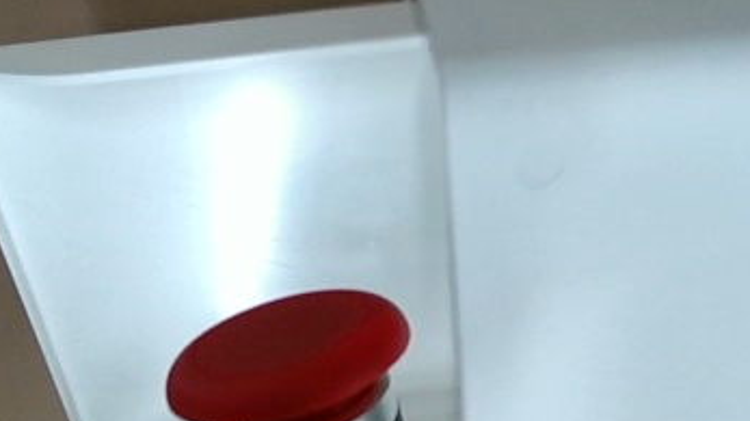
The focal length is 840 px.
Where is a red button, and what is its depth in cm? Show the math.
Pixel: (286, 372)
Edges: (174, 409), (409, 330)
Apparent span = √((409 - 174)² + (409 - 330)²) = 248 px
Physical span ≈ 3.8 cm
Distance = focal length × physical span / apparent span = 840 × 3.8 / 248 = 12.9 cm
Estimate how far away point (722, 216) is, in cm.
28.7
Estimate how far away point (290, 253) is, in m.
0.443
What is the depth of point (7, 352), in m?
0.649
